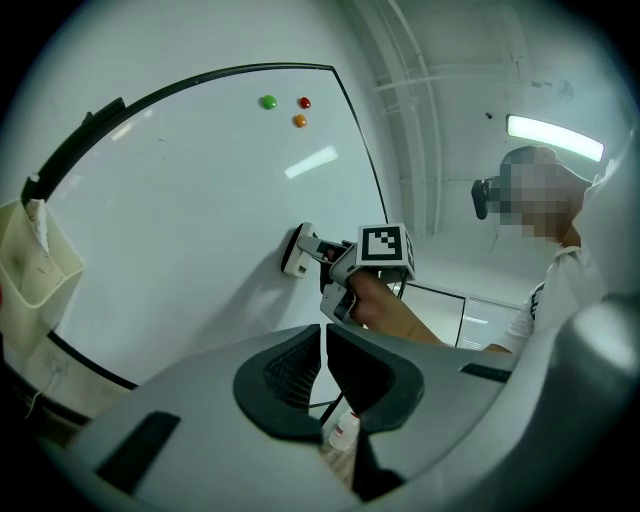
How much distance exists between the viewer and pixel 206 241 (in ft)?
0.634

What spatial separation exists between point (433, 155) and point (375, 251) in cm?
238.4

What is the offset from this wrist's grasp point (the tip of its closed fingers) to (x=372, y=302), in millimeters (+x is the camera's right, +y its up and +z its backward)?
(65, -18, -95)

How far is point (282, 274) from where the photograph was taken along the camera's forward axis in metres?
0.305

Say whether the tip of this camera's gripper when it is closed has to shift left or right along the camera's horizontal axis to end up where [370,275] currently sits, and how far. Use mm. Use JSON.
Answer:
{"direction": "right", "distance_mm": 63}

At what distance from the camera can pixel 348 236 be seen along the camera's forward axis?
1.543ft

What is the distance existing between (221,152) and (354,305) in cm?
31.1

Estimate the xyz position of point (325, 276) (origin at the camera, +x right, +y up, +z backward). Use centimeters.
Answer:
(0.7, -4.0, -25.3)

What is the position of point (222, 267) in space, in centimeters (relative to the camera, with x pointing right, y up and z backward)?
(-15.8, -2.3, -21.5)

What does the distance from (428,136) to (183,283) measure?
8.345ft

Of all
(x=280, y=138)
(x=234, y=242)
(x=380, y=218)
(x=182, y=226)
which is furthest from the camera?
(x=380, y=218)

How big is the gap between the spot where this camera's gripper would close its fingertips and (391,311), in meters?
0.127

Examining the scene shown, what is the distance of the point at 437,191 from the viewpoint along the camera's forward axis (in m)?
1.835

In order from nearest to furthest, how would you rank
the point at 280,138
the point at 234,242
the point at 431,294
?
the point at 234,242 < the point at 280,138 < the point at 431,294

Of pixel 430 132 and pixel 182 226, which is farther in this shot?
pixel 430 132

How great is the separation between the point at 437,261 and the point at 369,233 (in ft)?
8.786

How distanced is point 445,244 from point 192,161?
313.9 cm

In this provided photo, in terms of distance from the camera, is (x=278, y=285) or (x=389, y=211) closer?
(x=278, y=285)

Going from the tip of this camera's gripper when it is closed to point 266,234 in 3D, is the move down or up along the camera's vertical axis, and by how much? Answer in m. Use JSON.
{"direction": "up", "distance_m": 0.087}

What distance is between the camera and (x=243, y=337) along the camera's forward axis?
0.251 meters

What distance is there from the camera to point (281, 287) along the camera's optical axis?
1.008 ft

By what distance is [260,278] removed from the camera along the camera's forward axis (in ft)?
0.884

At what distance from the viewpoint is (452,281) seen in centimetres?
185.2

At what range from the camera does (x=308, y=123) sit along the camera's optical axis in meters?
0.291

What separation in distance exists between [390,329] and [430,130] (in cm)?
239.7

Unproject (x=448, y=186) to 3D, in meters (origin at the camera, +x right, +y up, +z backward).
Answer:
(1.889, 0.989, -1.746)

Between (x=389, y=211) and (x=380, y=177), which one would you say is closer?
(x=380, y=177)
